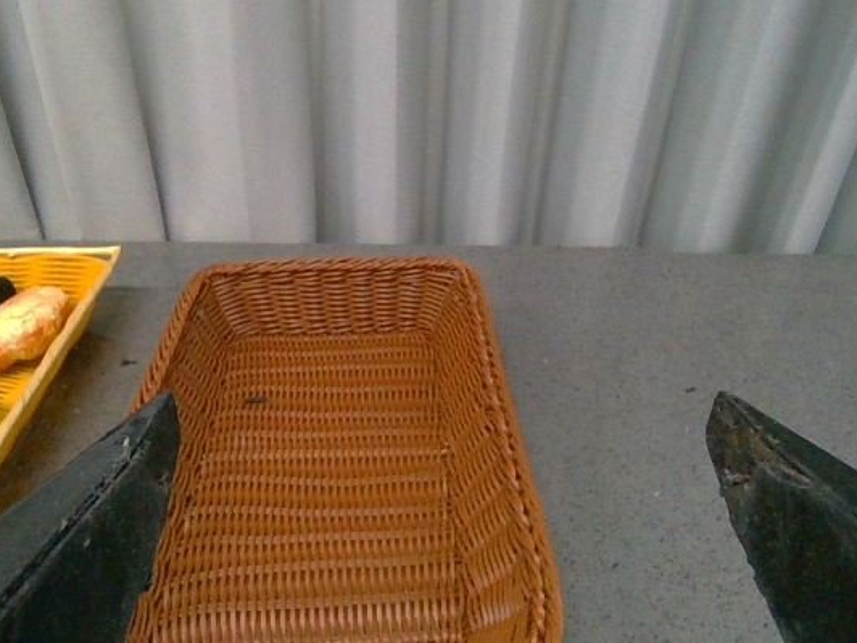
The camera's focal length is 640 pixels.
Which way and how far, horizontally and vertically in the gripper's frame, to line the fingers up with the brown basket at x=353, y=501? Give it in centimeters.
Move the gripper 2.4 cm left and 25.8 cm down.
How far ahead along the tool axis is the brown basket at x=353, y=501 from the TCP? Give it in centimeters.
19.5 cm in the pointing direction.
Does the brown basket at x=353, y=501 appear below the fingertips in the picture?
Yes.
